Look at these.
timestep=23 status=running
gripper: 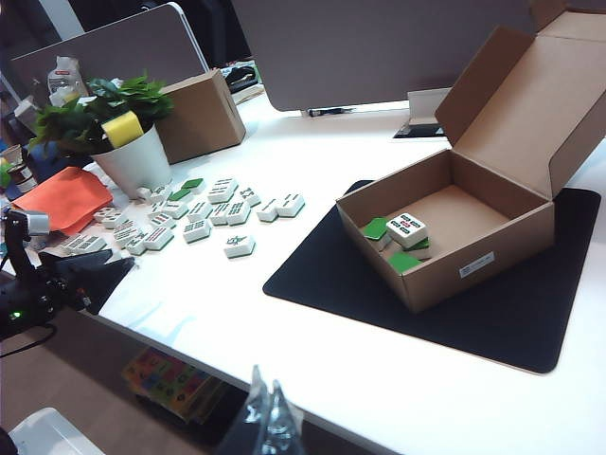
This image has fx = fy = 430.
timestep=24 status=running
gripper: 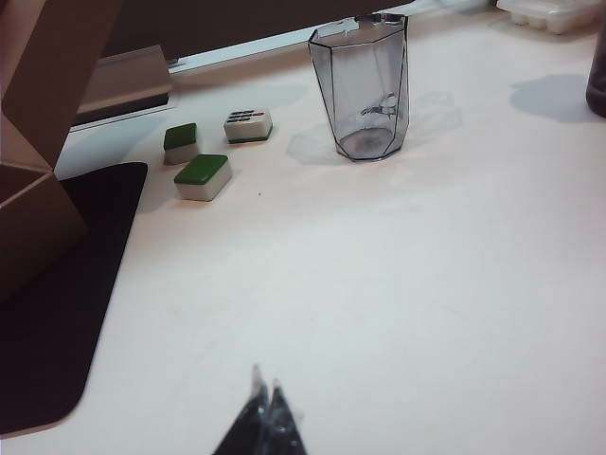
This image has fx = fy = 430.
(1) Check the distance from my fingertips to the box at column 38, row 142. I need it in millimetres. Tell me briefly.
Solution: About 308 mm from the box at column 38, row 142.
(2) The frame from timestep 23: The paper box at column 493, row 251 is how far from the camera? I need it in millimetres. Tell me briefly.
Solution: Roughly 464 mm.
